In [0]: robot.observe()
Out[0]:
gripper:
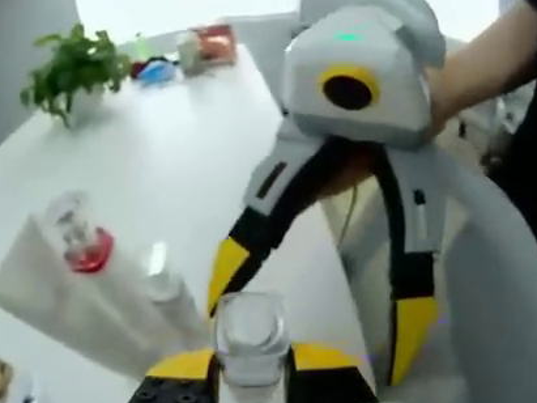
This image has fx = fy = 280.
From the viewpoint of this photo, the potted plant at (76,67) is 60 centimeters away.
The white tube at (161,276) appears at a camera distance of 18 centimeters.
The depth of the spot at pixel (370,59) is 10 centimeters.
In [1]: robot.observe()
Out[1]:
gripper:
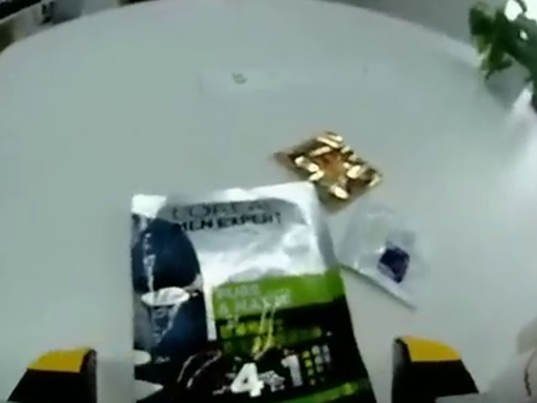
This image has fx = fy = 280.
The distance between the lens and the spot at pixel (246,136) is 22 centimeters.
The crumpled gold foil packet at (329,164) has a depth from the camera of 21 centimeters.
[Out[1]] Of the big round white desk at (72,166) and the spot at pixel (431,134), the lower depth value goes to the big round white desk at (72,166).
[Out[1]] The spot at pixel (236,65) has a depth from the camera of 30 centimeters.
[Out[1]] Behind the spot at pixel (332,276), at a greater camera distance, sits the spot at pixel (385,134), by 11 centimeters.
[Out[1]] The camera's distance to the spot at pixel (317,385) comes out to 11 centimeters.
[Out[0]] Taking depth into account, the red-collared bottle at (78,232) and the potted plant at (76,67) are 74 centimeters apart.
